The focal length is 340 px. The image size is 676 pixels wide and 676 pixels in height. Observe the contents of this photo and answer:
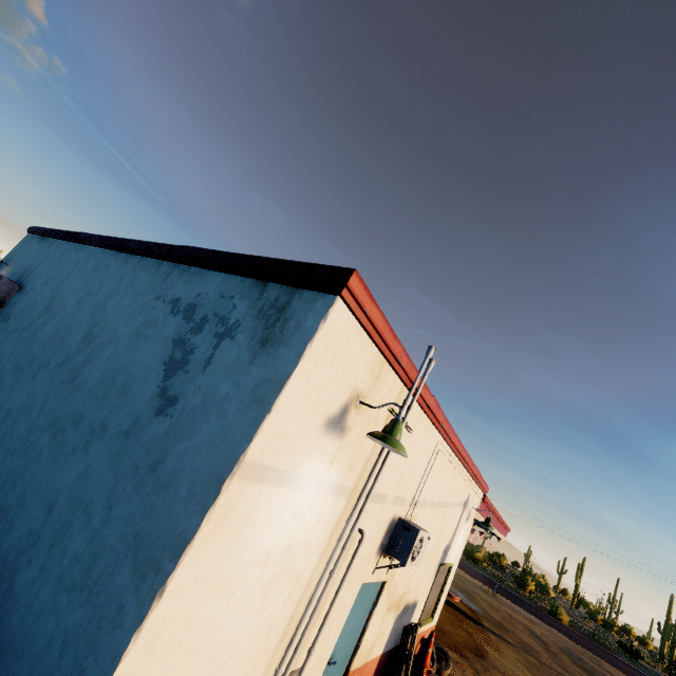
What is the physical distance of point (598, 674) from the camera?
18.3 m

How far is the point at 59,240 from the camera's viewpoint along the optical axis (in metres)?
8.80

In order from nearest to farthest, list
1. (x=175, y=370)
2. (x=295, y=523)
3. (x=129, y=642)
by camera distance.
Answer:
1. (x=129, y=642)
2. (x=295, y=523)
3. (x=175, y=370)

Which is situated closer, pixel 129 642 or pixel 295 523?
pixel 129 642

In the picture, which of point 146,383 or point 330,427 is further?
point 146,383

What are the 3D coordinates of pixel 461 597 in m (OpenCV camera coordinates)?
(7.27, 15.32, 19.97)

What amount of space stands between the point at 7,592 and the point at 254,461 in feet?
8.53

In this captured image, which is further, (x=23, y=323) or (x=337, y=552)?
(x=23, y=323)

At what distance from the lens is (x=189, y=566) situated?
246cm

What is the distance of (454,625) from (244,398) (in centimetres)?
1690

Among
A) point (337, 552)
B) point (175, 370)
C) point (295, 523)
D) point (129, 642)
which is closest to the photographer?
point (129, 642)

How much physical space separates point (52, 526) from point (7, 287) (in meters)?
7.41

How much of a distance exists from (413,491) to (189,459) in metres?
4.23

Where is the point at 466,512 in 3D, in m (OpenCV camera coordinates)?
(3.68, 5.01, 9.70)

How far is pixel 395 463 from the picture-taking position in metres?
4.92

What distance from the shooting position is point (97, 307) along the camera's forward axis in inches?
212

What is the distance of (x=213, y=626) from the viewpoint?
2795 millimetres

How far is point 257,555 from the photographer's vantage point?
3008mm

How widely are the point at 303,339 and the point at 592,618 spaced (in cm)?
6604

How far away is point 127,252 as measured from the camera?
602 cm

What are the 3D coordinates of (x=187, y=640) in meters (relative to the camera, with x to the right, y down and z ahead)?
(-1.16, 2.33, 2.61)

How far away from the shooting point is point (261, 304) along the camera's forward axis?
350cm

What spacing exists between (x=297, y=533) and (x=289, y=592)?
28.1 inches
